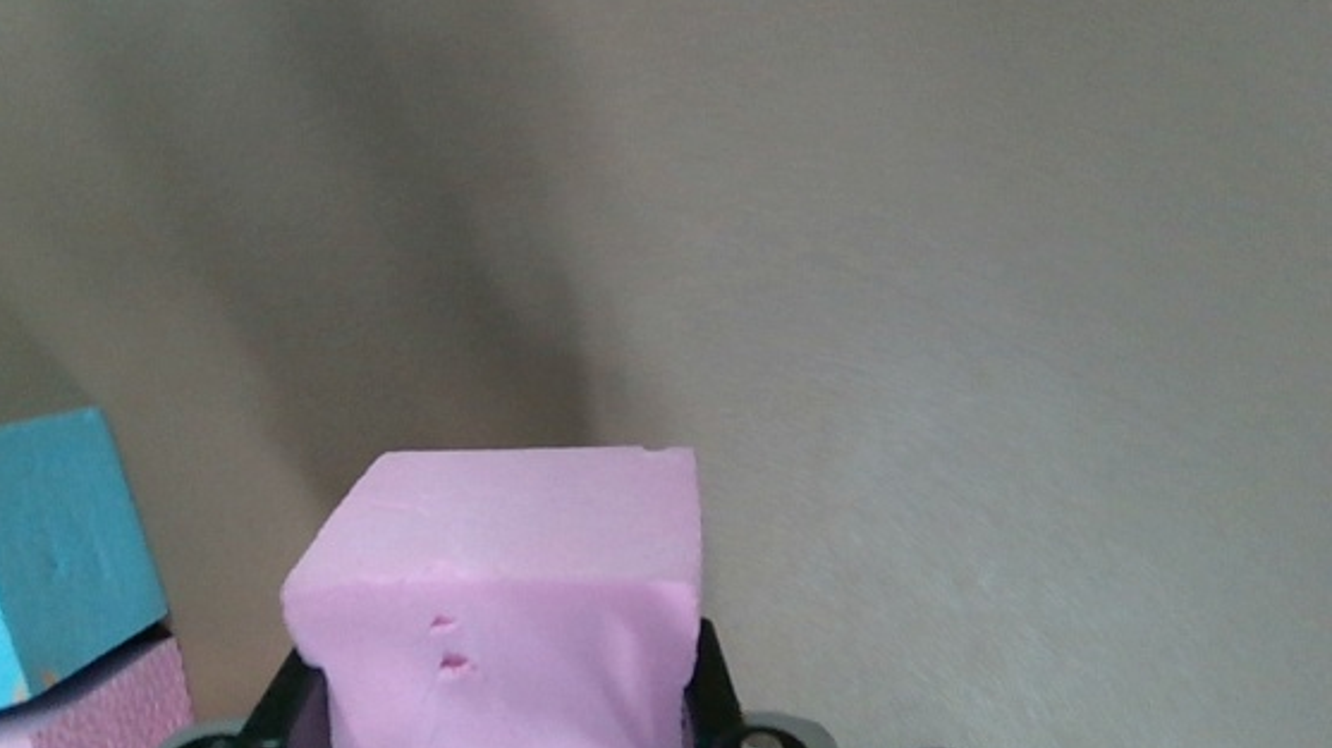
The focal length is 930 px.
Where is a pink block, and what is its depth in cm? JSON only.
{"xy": [496, 605], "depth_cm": 13.1}
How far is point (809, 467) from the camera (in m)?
0.24
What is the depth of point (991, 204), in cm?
23.5
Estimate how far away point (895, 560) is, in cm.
24.0
